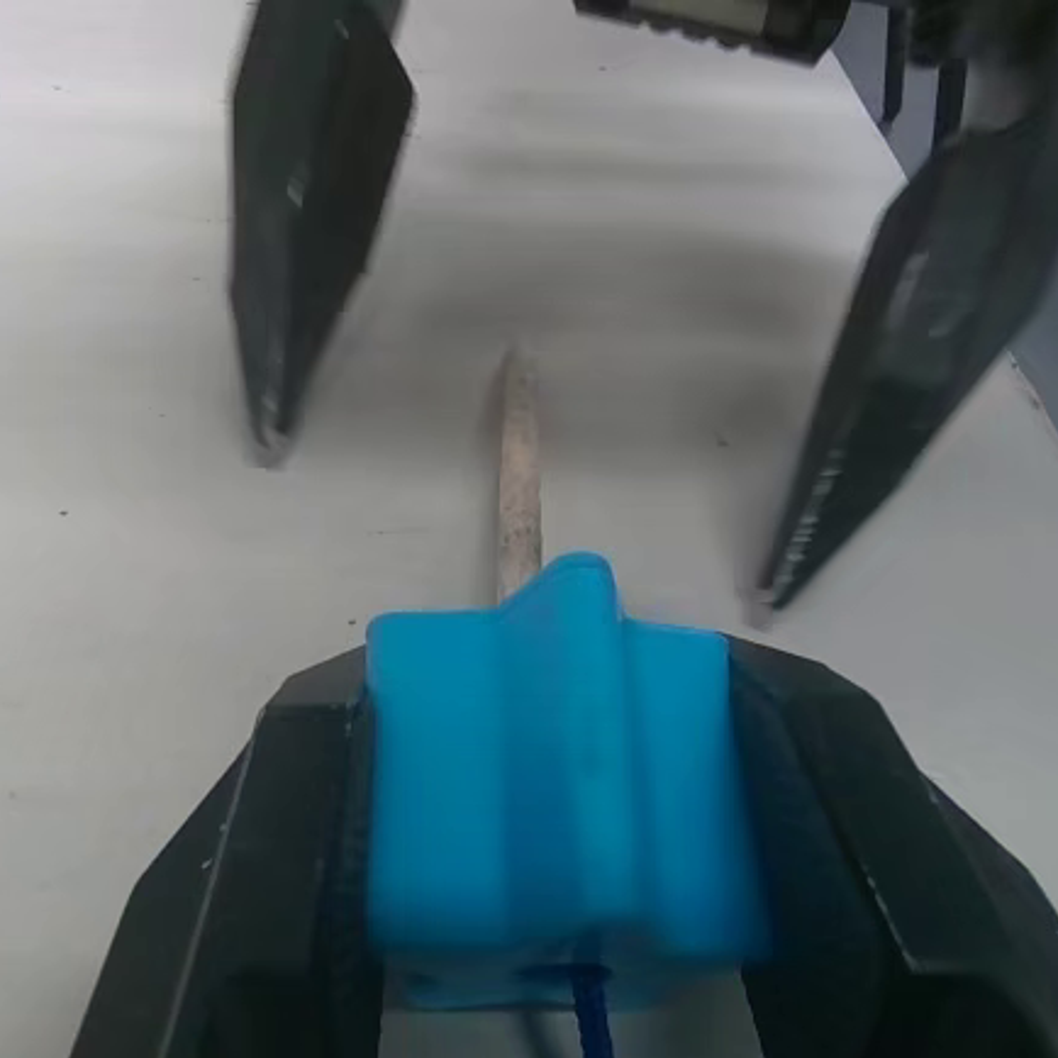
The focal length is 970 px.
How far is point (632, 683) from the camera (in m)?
0.08
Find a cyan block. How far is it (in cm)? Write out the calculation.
Location: (561, 827)
Edges: (374, 783), (737, 778)
Size in the image = √((737 − 374)² + (783 − 778)²) = 363 px
Actual size ≈ 2.9 cm
Distance from the camera = focal length × actual size ÷ size in the image = 970 × 2.9 ÷ 363 = 7.7 cm
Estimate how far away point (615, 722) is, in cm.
7.5
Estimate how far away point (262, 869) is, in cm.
6.3
